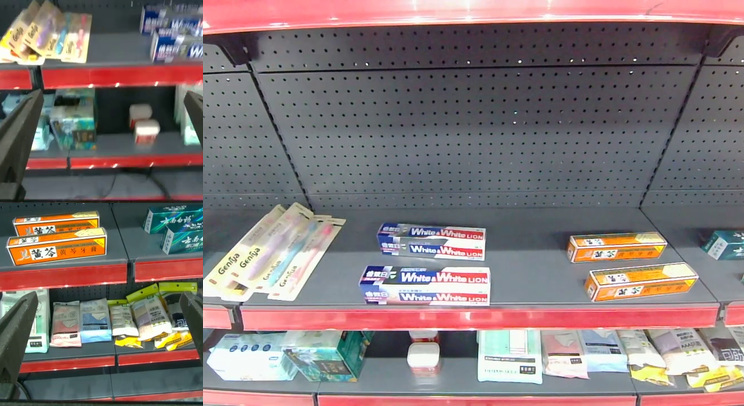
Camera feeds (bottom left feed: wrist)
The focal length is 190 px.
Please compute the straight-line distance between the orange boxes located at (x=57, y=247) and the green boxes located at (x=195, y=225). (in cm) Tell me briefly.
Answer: About 27.2 cm apart.
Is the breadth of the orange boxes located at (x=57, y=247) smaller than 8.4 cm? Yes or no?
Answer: Yes.
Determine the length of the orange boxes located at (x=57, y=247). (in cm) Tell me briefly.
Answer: 18.1 cm, roughly.
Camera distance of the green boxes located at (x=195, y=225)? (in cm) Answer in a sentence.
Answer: It's about 36.3 cm away.
